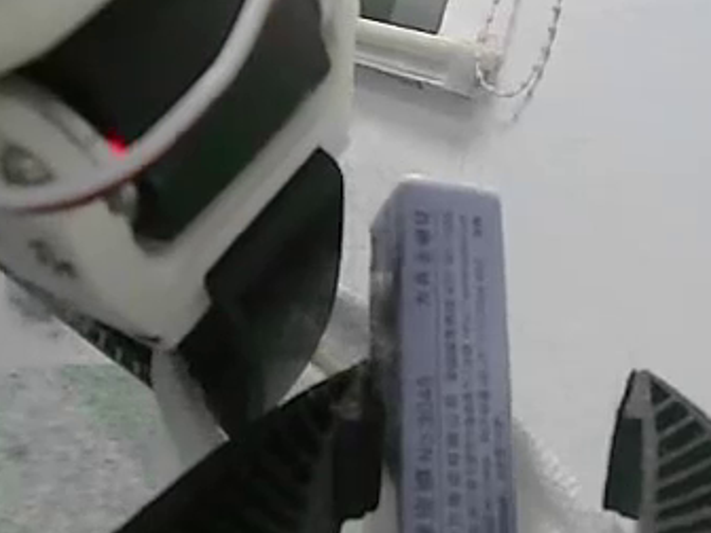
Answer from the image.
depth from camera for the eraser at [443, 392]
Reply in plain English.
The range from the camera to the eraser at [443, 392] is 12.3 cm.
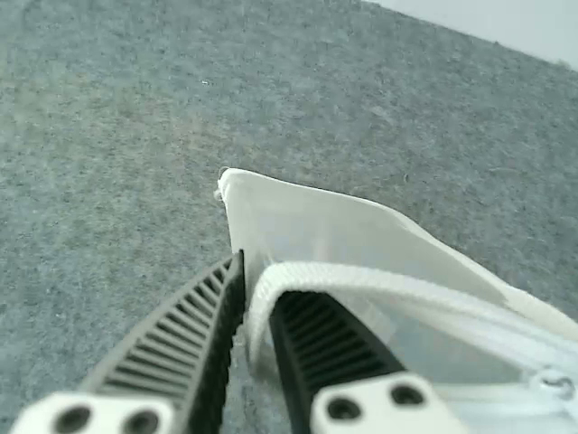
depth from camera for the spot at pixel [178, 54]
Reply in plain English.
The range from the camera to the spot at pixel [178, 54] is 34.5 cm.
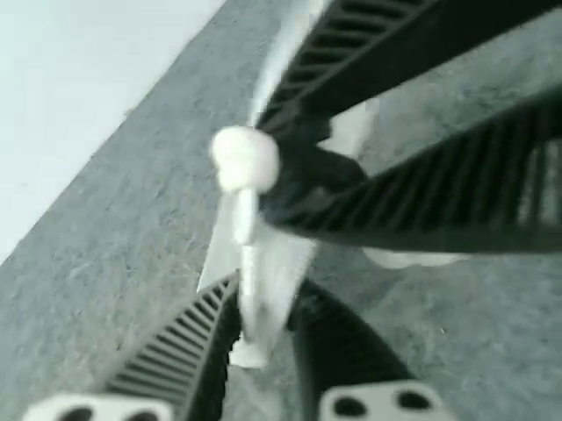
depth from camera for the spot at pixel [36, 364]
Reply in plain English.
The range from the camera to the spot at pixel [36, 364] is 33.8 cm.
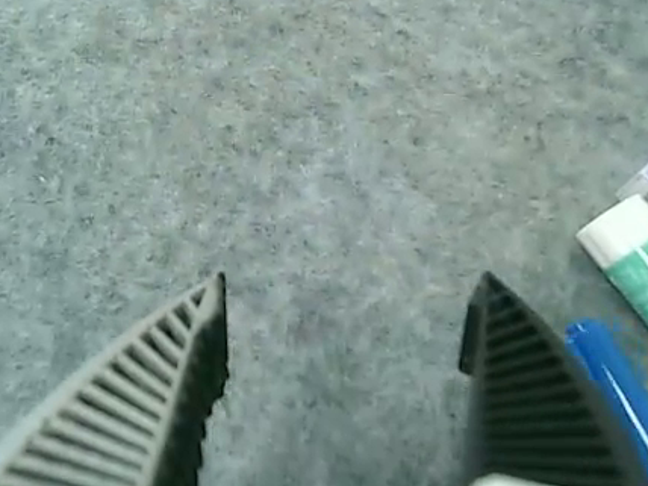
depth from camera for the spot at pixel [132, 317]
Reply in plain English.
The range from the camera to the spot at pixel [132, 317] is 17.3 cm.
